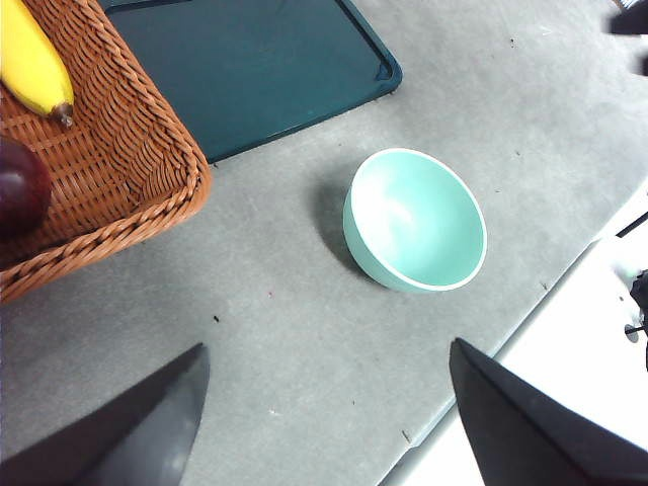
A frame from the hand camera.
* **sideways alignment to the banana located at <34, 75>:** Left 180 millimeters
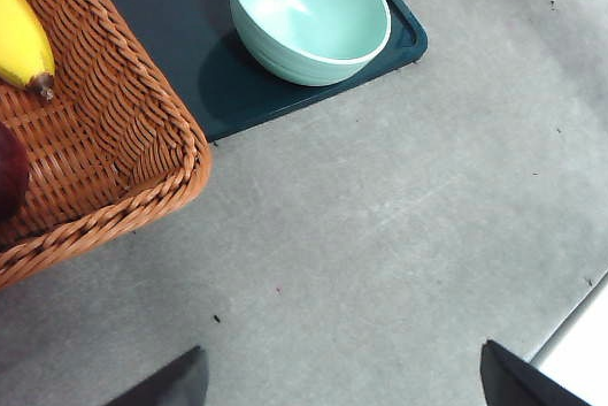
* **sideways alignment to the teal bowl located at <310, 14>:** Left 31 millimeters
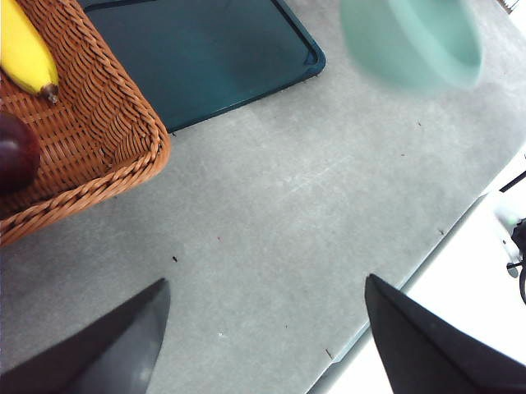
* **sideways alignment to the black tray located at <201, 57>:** Left 74 millimeters
